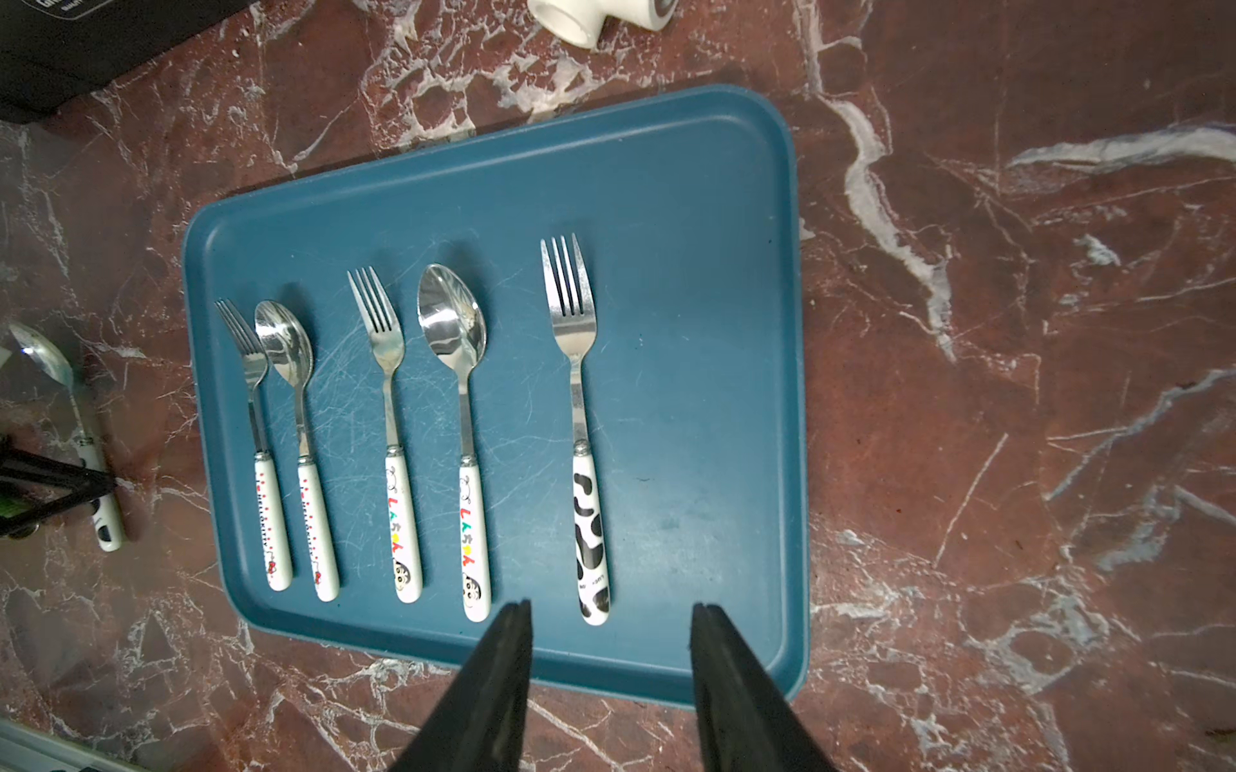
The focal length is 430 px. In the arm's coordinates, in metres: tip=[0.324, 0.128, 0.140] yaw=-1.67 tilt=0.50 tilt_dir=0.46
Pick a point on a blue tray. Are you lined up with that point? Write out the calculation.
Blue tray: pixel (663, 175)
Going straight down, the gripper lands at: (680, 481)
Error right in the picture ≈ -0.010 m
Error up in the picture ≈ 0.136 m
Picture right, in the arm's axes = (cos(yaw), sin(yaw)) = (cos(-1.67), sin(-1.67)) = (-0.099, -0.995)
Picture up, in the arm's axes = (-sin(yaw), cos(yaw)) = (0.995, -0.099)
Move = error right × picture right + error up × picture up = -0.010 × (-0.099, -0.995) + 0.136 × (0.995, -0.099) = (0.136, -0.004) m
Target = tip + move = (0.324, 0.128) + (0.136, -0.004) = (0.460, 0.124) m
Length of the move = √(0.136² + (-0.004)²) = 0.136 m
Lined up (within 0.02 m)? 0.136 ≥ 0.02, so no
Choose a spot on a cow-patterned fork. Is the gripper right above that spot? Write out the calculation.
Cow-patterned fork: pixel (568, 291)
Going straight down, the gripper lands at: (680, 481)
Error right in the picture ≈ -0.057 m
Error up in the picture ≈ 0.087 m
Picture right, in the arm's axes = (cos(yaw), sin(yaw)) = (cos(-1.67), sin(-1.67)) = (-0.099, -0.995)
Picture up, in the arm's axes = (-sin(yaw), cos(yaw)) = (0.995, -0.099)
Move = error right × picture right + error up × picture up = -0.057 × (-0.099, -0.995) + 0.087 × (0.995, -0.099) = (0.092, 0.048) m
Target = tip + move = (0.324, 0.128) + (0.092, 0.048) = (0.416, 0.176) m
Length of the move = √(0.092² + 0.048²) = 0.104 m
Lined up (within 0.02 m)? 0.104 ≥ 0.02, so no
